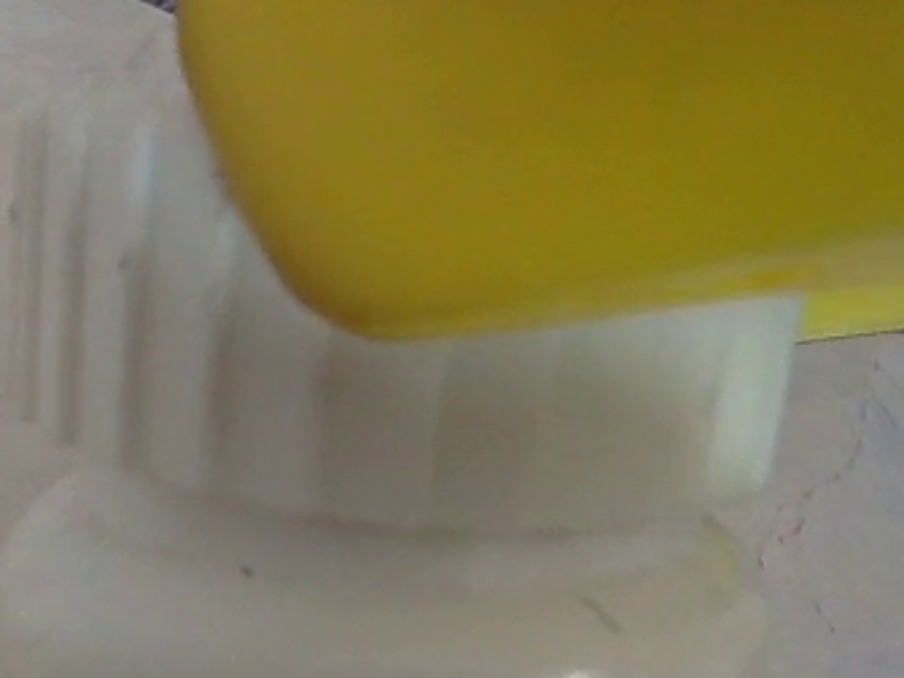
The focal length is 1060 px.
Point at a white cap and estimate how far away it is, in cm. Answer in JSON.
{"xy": [168, 356], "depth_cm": 5.1}
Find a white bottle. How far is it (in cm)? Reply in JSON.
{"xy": [383, 638], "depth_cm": 4.9}
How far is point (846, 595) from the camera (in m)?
0.39
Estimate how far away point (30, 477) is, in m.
0.36
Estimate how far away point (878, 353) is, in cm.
51.4
